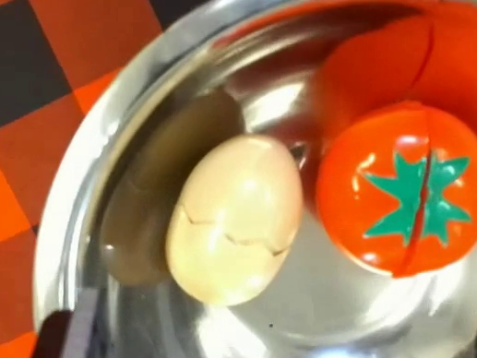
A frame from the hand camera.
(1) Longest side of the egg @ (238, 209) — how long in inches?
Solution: 2.4 in
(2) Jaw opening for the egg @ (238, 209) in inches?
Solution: 1.6 in
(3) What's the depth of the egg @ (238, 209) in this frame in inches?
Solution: 8.9 in
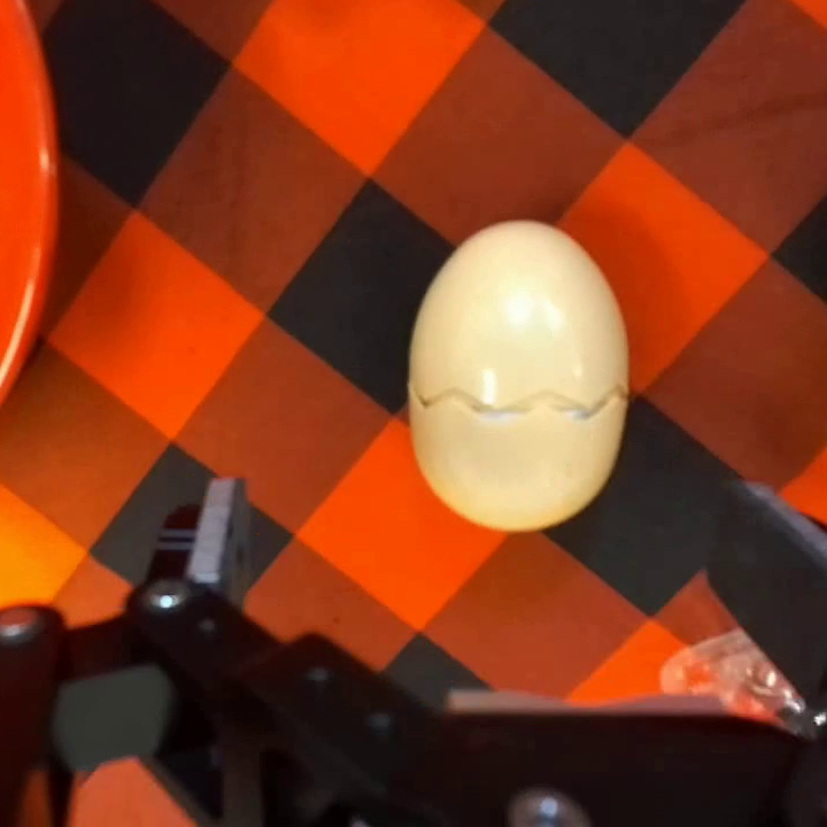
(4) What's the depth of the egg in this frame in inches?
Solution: 6.4 in
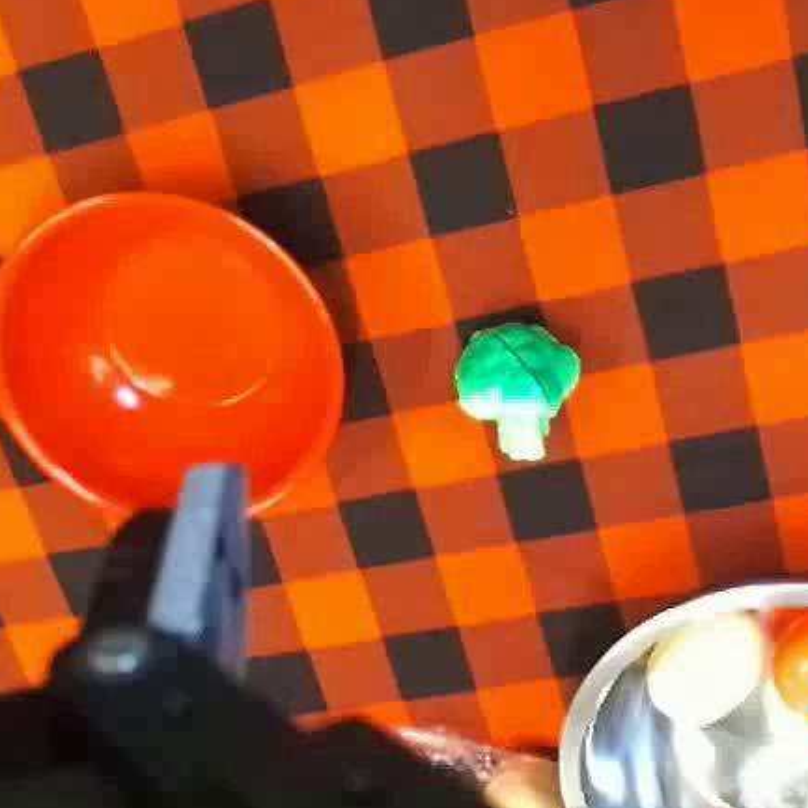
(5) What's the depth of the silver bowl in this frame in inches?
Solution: 26.8 in
